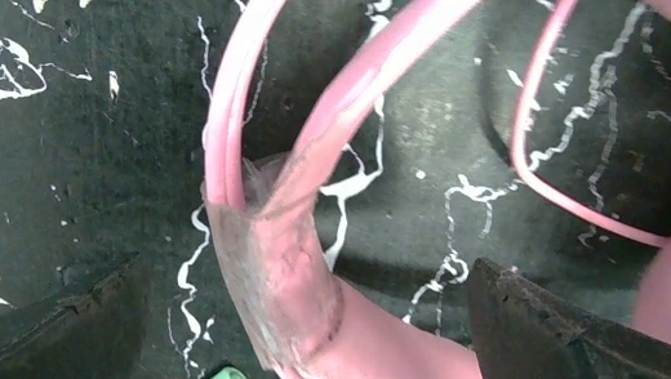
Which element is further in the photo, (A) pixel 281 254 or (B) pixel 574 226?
(B) pixel 574 226

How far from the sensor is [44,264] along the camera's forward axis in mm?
180

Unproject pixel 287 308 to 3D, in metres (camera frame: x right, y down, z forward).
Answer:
(-0.013, 0.031, 0.144)

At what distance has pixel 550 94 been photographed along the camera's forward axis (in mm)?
179

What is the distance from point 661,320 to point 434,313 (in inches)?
2.91

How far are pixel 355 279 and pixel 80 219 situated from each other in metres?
0.094

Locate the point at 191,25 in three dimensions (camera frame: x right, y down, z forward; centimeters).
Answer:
(-4.0, -4.6, 15.6)

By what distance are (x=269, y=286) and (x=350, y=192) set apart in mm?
54

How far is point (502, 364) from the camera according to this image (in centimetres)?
11.8

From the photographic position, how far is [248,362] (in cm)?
20.7

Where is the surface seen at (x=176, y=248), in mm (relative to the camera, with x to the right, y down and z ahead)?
(-53, 20, 184)

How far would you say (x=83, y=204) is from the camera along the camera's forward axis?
173 millimetres

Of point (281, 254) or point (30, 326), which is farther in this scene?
point (281, 254)

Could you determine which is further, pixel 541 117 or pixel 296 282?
pixel 541 117

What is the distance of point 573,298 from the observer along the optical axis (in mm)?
214

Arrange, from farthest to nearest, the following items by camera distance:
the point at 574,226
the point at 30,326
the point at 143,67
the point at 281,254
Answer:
the point at 574,226 > the point at 143,67 > the point at 281,254 > the point at 30,326

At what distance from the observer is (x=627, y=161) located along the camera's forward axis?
0.631 ft

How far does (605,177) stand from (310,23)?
4.49 inches

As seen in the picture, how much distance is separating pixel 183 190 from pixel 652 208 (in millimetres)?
163

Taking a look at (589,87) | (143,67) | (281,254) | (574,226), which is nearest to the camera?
(281,254)

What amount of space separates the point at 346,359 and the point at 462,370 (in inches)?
1.46

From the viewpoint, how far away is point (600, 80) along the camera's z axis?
0.179m

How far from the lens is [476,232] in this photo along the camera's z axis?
196 mm
